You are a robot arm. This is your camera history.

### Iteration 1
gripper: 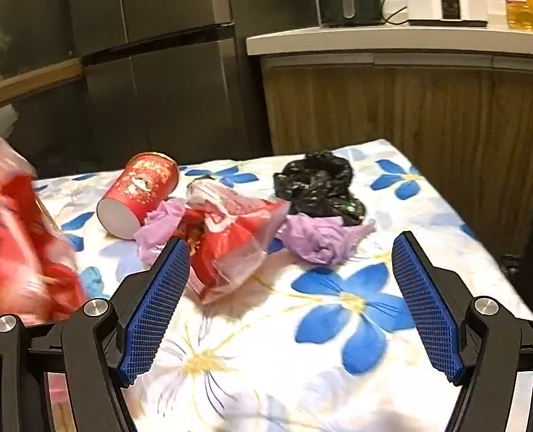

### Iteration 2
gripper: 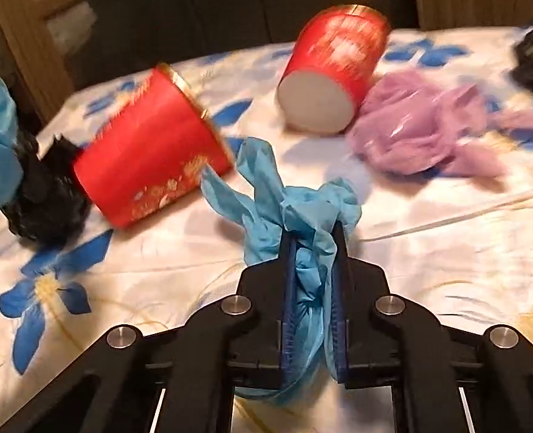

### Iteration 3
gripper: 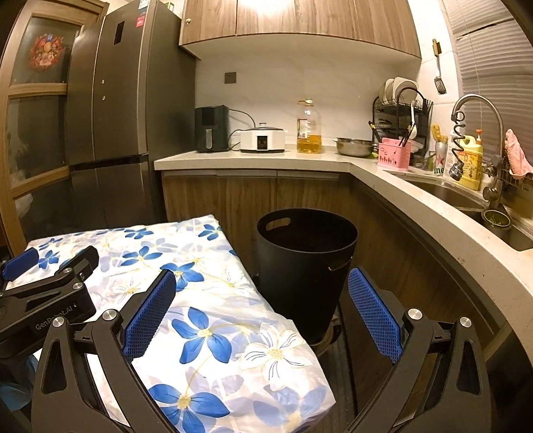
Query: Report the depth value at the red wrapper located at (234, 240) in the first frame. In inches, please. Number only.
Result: 8.2
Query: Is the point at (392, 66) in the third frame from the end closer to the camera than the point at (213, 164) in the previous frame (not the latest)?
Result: Nope
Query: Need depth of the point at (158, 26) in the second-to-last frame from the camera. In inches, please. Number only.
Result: 45.8
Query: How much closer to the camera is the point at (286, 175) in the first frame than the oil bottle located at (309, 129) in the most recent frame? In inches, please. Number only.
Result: 32.7
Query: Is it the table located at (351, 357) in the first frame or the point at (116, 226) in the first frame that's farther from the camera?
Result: point at (116, 226) in the first frame
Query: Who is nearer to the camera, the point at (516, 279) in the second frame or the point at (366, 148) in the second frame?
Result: point at (516, 279) in the second frame
